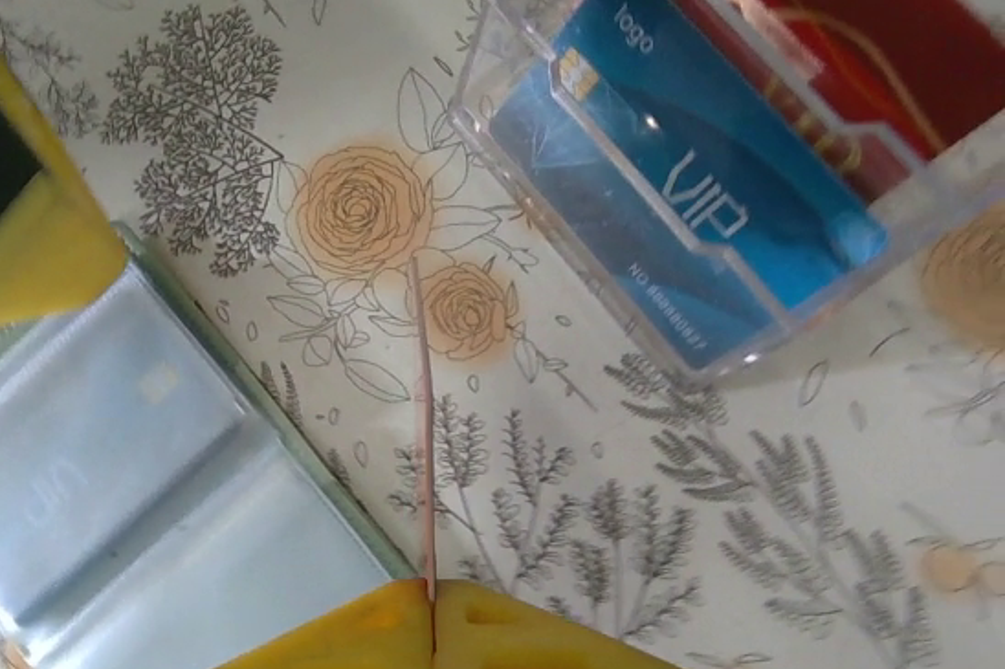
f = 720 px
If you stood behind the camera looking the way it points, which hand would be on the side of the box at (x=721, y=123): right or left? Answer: right
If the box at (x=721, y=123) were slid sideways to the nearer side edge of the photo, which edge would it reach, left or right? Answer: right
